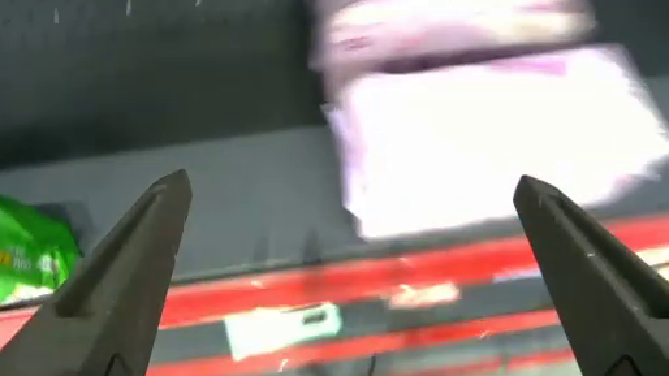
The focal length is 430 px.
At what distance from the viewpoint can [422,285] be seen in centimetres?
37.5

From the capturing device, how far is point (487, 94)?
0.293 meters

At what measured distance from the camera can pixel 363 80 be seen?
11.93 inches

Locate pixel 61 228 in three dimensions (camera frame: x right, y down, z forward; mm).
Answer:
(-225, 34, 343)

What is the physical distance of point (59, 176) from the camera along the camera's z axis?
387 millimetres

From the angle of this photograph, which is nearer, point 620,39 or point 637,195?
point 637,195

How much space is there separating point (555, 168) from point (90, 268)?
0.298 meters

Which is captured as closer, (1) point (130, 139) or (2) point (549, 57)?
(2) point (549, 57)

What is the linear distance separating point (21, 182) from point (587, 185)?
48.5cm

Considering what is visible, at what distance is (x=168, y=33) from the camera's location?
0.463m

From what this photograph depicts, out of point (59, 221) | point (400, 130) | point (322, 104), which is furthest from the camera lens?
point (322, 104)

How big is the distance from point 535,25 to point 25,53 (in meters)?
0.509

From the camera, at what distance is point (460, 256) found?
355 millimetres

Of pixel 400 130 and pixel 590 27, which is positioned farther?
pixel 590 27

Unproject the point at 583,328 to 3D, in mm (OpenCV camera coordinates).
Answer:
(58, 33, 98)

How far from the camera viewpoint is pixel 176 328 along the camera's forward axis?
37.4 cm

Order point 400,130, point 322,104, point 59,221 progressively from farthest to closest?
point 322,104
point 59,221
point 400,130

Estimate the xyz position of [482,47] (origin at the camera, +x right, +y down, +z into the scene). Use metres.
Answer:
(0.122, -0.116, 0.361)

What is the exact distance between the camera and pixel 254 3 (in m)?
0.457

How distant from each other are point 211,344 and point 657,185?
40.7 cm

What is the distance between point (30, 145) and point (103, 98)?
3.20 inches

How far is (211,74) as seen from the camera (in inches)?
17.44

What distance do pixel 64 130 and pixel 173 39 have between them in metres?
0.148
